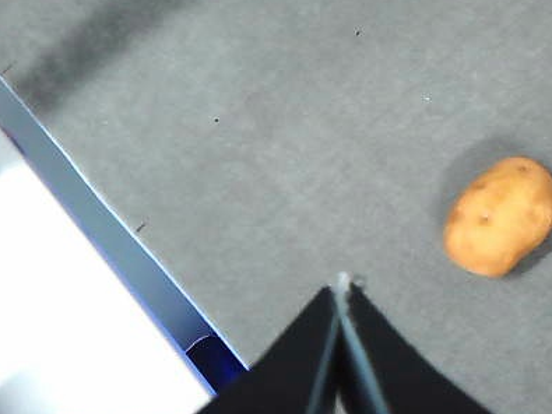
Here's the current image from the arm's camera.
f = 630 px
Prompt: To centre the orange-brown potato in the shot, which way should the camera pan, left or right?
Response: right

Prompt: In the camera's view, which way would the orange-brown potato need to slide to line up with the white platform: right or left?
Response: left

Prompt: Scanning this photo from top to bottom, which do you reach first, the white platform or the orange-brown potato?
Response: the orange-brown potato

